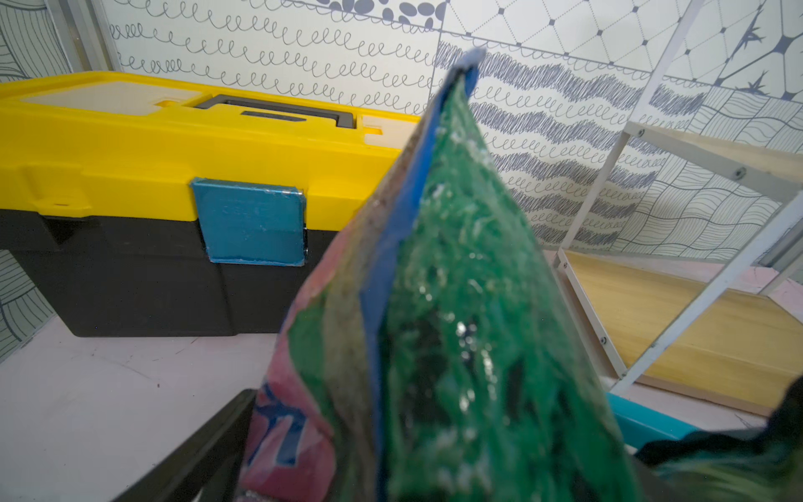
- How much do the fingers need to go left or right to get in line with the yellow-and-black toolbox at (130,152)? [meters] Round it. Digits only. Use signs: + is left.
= 0.15
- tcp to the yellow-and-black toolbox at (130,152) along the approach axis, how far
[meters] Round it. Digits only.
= 0.11
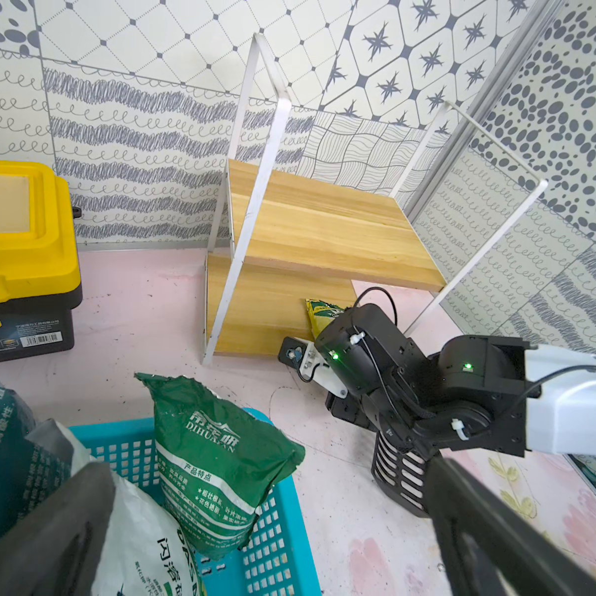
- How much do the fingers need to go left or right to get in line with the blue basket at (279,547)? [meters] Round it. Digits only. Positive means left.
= -0.01
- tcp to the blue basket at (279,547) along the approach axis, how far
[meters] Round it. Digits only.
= 0.11
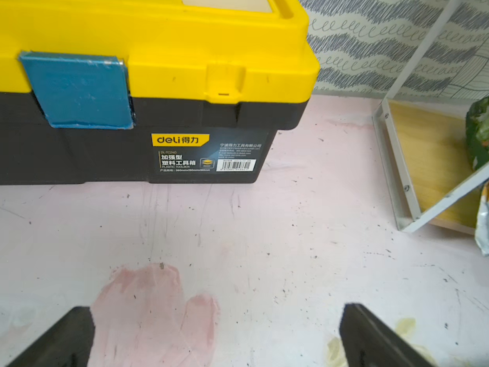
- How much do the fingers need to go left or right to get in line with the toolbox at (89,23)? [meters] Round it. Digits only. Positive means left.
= 0.08
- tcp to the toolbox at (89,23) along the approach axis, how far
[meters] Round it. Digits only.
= 0.13
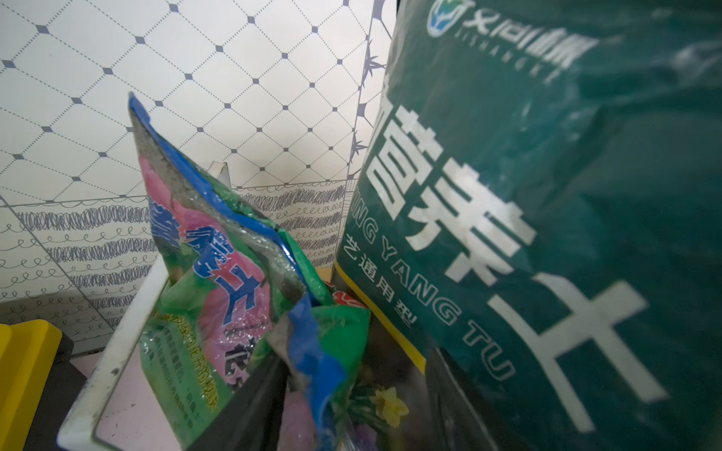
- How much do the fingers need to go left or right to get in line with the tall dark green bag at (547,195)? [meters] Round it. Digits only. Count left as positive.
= -0.05
